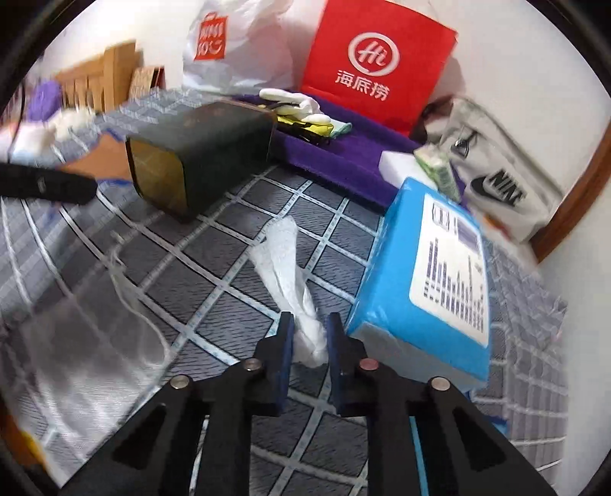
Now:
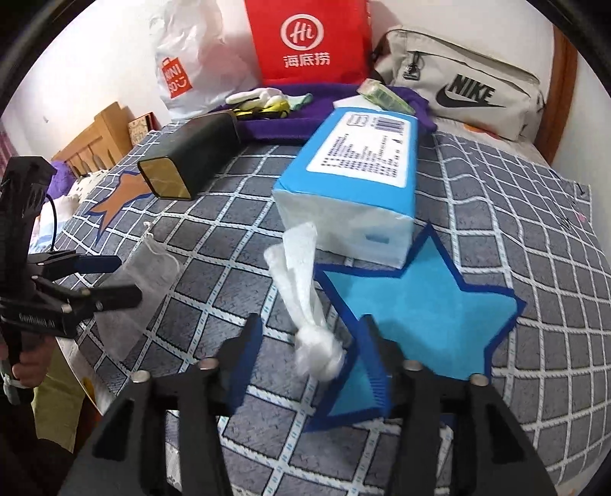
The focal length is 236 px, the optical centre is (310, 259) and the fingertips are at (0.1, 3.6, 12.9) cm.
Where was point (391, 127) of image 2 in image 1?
[470, 241]
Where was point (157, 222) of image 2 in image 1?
[131, 240]
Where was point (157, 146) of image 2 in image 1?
[166, 125]
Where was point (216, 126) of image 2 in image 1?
[248, 128]
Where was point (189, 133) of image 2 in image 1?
[213, 124]
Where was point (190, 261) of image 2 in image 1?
[183, 343]
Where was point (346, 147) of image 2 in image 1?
[441, 266]
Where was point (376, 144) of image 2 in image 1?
[465, 269]
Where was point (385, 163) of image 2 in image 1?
[475, 307]
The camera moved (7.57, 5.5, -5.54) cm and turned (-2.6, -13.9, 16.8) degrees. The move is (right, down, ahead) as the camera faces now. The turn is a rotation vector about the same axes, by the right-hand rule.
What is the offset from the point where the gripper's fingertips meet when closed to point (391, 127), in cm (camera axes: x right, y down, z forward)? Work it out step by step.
In image 1: (470, 241)
Lens distortion: too large to triangulate
Depth by eye: about 17.3 cm
Right of the camera: about 7.1 cm
Down from the camera: about -11.6 cm
Offset = (right, down, depth) - fingertips = (7.1, -11.6, 17.3) - (0.1, 3.6, 12.9) = (7.0, -15.2, 4.4) cm
Would closing now pinch that exact spot? no
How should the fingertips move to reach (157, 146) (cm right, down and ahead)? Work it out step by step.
In image 1: (166, 125)
Lens distortion: too large to triangulate
Depth by eye: about 21.5 cm
Right of the camera: about -18.3 cm
Down from the camera: about -13.6 cm
Offset = (right, down, depth) - fingertips = (-18.3, -13.6, 21.5) - (0.1, 3.6, 12.9) = (-18.4, -17.2, 8.6) cm
Would closing now pinch that exact spot? no
